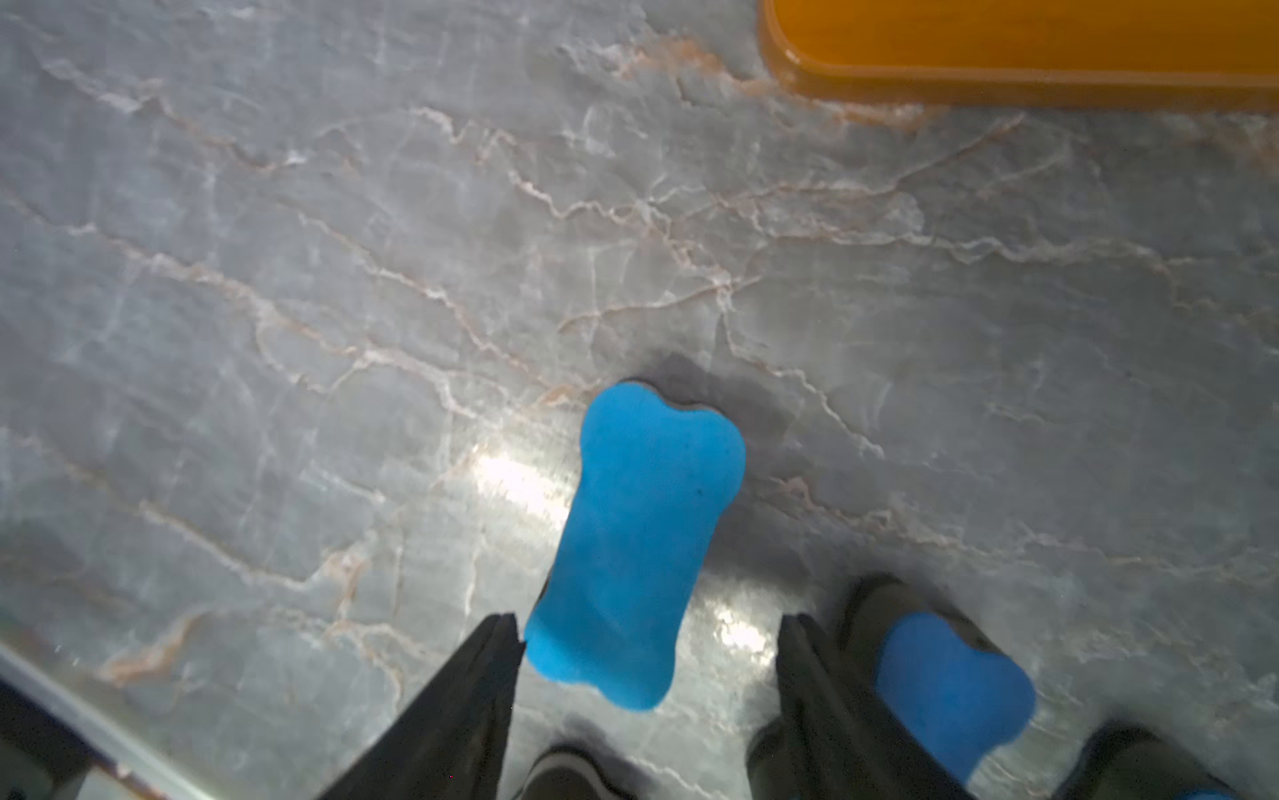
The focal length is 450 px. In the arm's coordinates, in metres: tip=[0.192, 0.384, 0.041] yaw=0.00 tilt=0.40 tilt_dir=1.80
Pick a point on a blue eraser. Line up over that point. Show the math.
Blue eraser: at (644, 540)
Going straight down, the gripper lands at: (647, 625)
Offset right in the image ≈ -0.001 m
Offset up in the image ≈ 0.018 m
Image right, in the arm's axes = (cos(yaw), sin(yaw)) = (cos(0.00), sin(0.00)) = (1.000, 0.000)
Image up, in the arm's axes = (-sin(yaw), cos(yaw)) = (0.000, 1.000)
Move = offset right × image right + offset up × image up = -0.001 × (1.000, 0.000) + 0.018 × (0.000, 1.000) = (-0.001, 0.018) m
Goal = tip + move = (0.192, 0.384) + (-0.001, 0.018) = (0.191, 0.402) m
Distance to move = √((-0.001)² + 0.018²) = 0.018 m
Lined up to begin with (within 0.02 m)? 0.018 < 0.02, so yes
